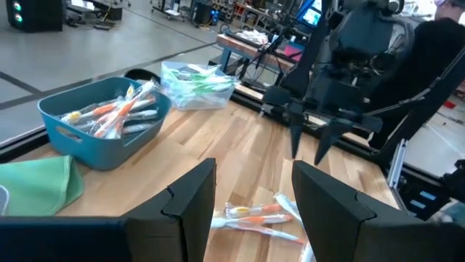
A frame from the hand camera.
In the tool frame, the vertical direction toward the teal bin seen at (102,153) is down.
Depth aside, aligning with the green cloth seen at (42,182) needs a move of 10.6 inches to the left and 4.5 inches down.
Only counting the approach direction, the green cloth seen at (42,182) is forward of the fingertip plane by 6.8 inches.
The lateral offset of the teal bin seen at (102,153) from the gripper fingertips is 8.3 inches to the left.
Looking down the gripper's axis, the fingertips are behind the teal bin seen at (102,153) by 9.0 inches.
